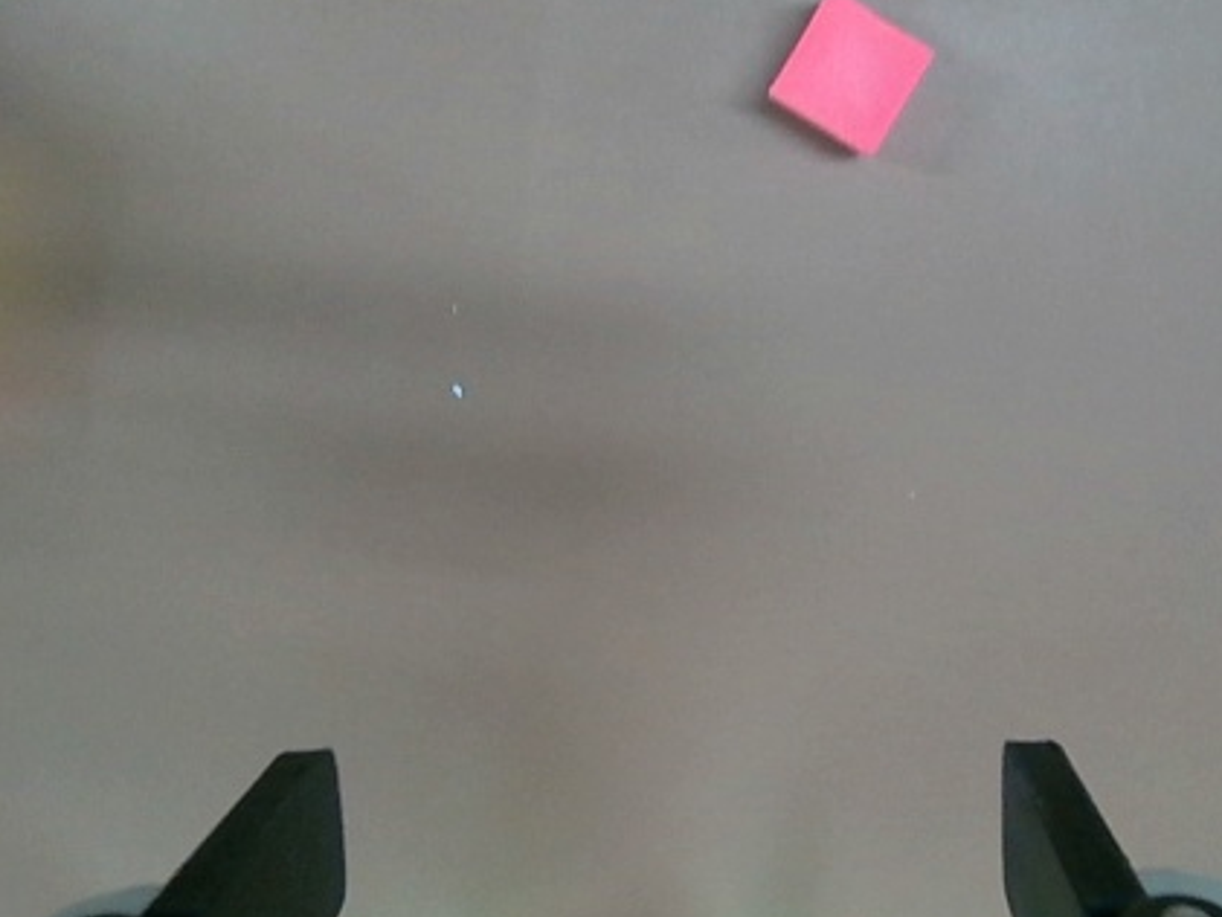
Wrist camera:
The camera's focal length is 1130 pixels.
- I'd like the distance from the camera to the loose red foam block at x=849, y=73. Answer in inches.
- Close to 21.8 in.
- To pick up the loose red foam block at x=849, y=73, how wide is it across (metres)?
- About 0.064 m.
